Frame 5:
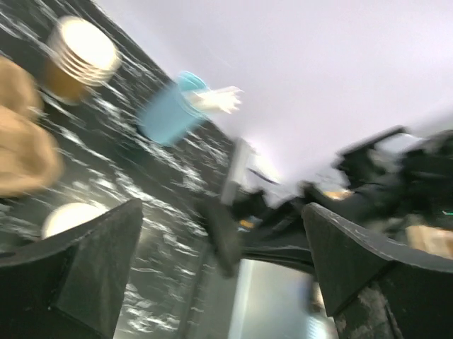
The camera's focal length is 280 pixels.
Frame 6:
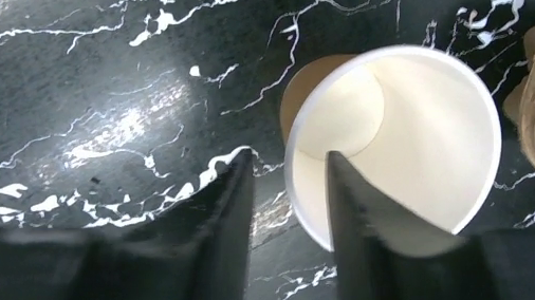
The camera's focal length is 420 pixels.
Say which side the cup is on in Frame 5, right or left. left
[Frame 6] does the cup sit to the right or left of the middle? right
